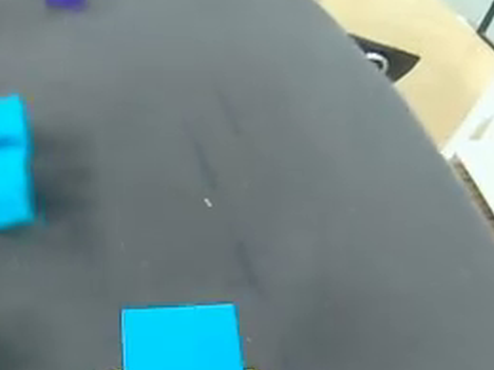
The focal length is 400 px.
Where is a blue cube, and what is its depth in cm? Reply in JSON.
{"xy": [183, 369], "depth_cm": 9.6}
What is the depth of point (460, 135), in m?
1.264
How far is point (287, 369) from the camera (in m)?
0.189
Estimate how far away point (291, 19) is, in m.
0.371
